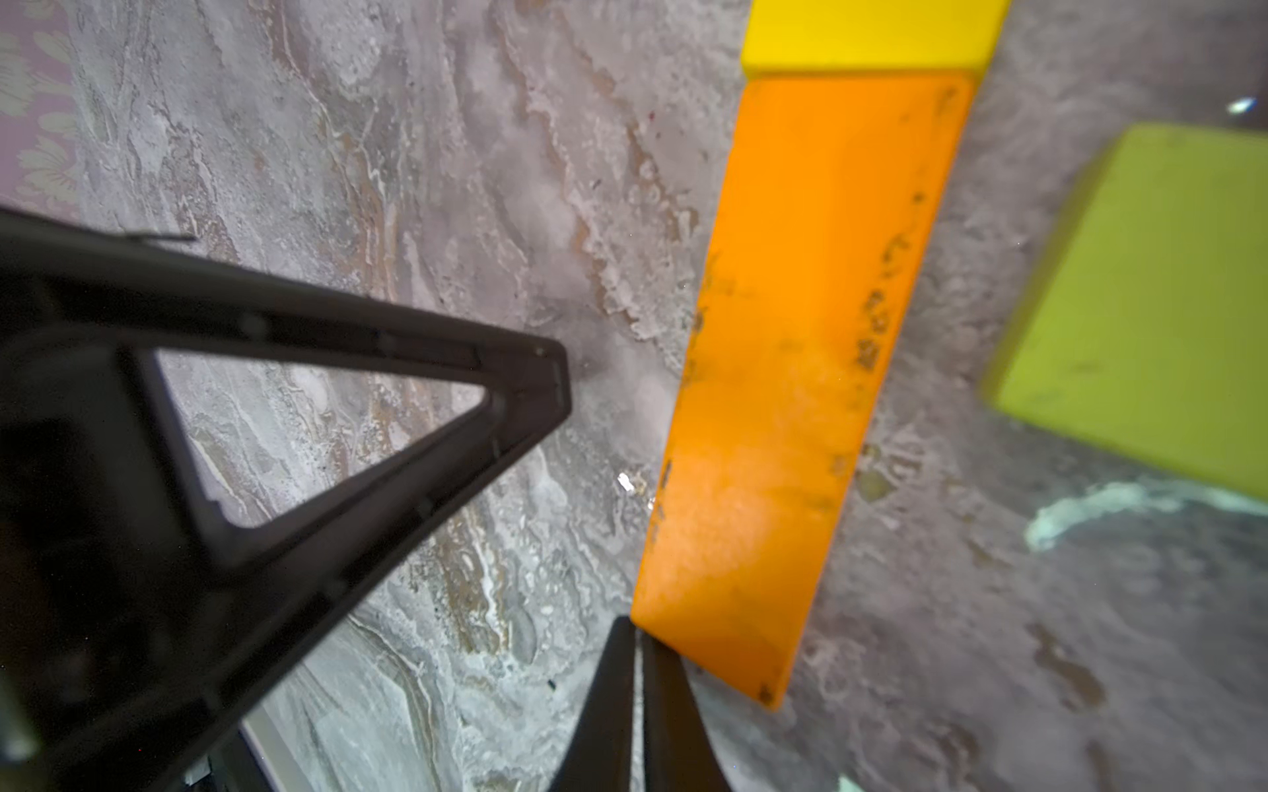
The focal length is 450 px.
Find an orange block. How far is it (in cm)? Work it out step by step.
Position in the image: (843, 152)
Edge pixels: (693, 335), (877, 392)
Apparent size = √((877 − 693)² + (392 − 335)²) = 193 px
True size ≈ 2.7 cm
Distance = focal length × true size / apparent size = 450 × 2.7 / 193 = 6.3 cm
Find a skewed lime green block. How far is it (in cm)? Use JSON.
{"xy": [1129, 364], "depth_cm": 4.7}
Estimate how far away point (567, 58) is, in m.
0.095
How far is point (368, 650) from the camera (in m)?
0.164
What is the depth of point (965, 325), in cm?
6.5
